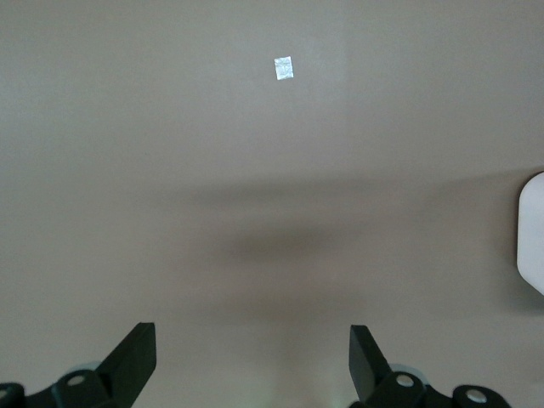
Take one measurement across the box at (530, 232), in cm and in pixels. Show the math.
Actual span ≈ 16.5 cm
Edge pixels: (530, 178), (530, 285)
Span in the image = 285 - 178 = 107 px
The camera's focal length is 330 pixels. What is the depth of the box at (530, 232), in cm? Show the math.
Depth = focal length * actual span / span in the image = 330 * 16.5 / 107 = 50.9 cm
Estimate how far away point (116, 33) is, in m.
0.47
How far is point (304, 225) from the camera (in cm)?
53.9
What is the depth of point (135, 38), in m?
0.47
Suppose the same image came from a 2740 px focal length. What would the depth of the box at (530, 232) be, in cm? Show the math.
Depth = focal length * actual span / span in the image = 2740 * 16.5 / 107 = 422.5 cm
